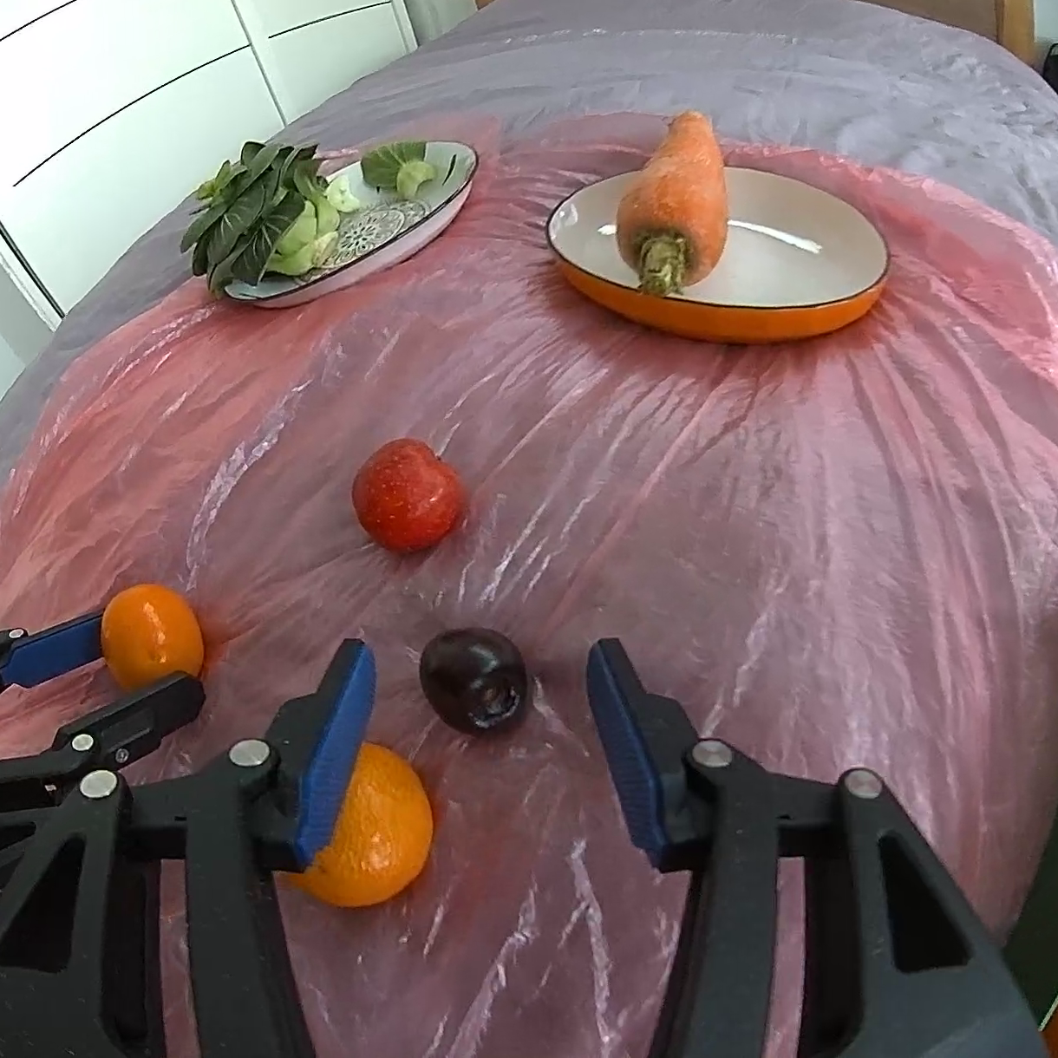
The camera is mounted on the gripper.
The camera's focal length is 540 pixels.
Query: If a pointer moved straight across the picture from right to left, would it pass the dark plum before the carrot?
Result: No
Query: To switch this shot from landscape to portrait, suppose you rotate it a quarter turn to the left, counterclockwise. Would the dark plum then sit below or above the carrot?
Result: Below
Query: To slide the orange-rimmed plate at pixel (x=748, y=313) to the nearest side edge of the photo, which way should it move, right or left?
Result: Right
